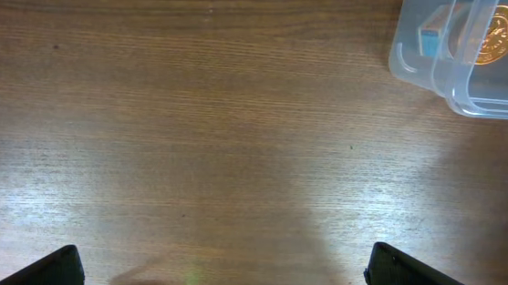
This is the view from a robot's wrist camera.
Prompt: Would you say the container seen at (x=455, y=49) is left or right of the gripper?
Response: It's right for the container seen at (x=455, y=49).

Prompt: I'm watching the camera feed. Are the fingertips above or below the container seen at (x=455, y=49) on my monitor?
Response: In the image, the fingertips are below the container seen at (x=455, y=49).

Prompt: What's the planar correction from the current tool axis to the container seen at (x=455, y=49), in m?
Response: Shift 0.128 m right and 0.053 m up.

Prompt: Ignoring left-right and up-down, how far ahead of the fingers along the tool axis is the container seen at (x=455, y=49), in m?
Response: 0.104 m along the approach axis.

